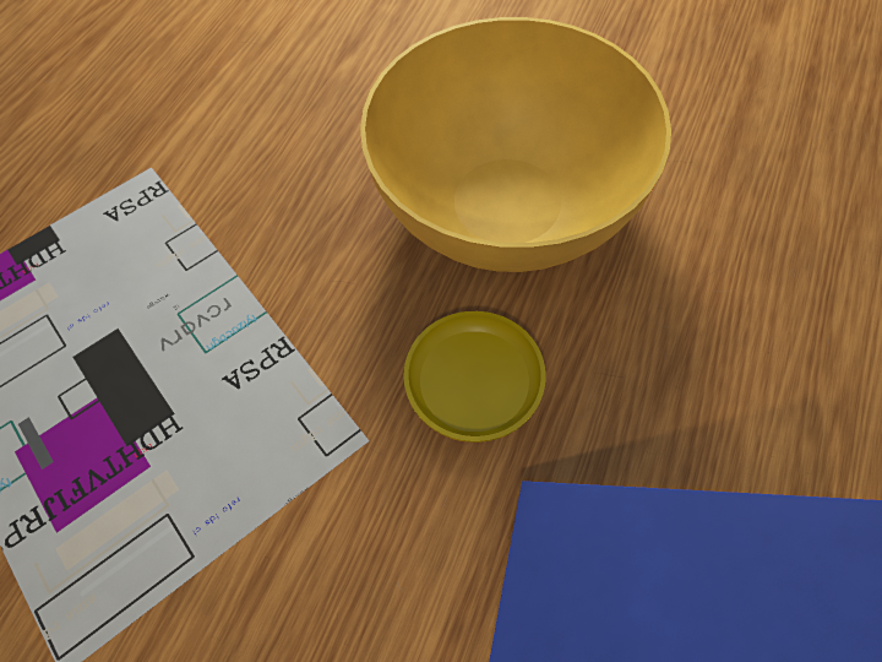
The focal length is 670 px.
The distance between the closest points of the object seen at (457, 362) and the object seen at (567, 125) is 28 mm.
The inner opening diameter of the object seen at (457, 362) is 84 mm.
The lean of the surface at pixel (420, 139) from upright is 39 deg.
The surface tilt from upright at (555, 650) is 58 deg.
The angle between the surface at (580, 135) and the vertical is 40 deg.
